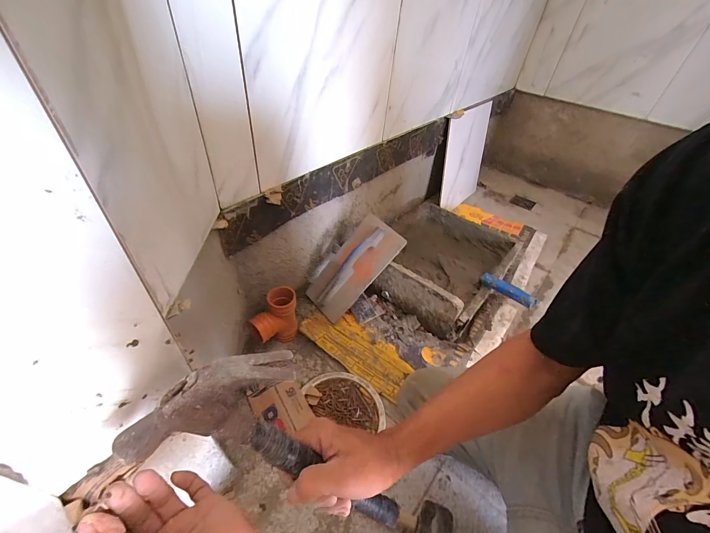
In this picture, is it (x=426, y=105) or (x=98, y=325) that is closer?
(x=98, y=325)

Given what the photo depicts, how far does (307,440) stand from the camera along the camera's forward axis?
0.998ft

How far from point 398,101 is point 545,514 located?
85.1cm

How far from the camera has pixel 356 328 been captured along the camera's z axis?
0.844 m

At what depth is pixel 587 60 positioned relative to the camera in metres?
1.254

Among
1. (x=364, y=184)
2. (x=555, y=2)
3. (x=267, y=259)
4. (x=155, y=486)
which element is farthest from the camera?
(x=555, y=2)

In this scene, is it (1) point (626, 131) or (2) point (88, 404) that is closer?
(2) point (88, 404)

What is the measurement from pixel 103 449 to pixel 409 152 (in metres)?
0.958

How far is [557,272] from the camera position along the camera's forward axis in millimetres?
1077

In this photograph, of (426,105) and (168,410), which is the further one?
(426,105)

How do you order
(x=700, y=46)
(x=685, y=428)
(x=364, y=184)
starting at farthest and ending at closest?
(x=700, y=46) → (x=364, y=184) → (x=685, y=428)

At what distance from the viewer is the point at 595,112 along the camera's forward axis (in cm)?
127.2

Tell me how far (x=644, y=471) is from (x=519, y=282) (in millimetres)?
856

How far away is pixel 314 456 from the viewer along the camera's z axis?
295mm

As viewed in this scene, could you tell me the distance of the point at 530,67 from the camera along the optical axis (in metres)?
1.344

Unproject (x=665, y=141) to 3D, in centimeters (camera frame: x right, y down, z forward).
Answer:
(121.0, -48.8, 120.1)

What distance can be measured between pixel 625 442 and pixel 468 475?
0.388 meters

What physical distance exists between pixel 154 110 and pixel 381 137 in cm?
60.5

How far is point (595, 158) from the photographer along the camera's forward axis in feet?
4.390

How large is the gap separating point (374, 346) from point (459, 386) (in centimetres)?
45.3

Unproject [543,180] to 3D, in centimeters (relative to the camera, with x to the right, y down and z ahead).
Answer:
(91.7, -41.7, 149.7)

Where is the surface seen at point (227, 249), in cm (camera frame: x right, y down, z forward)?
(-24.4, -3.3, 59.0)

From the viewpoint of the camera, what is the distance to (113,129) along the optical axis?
0.282 m
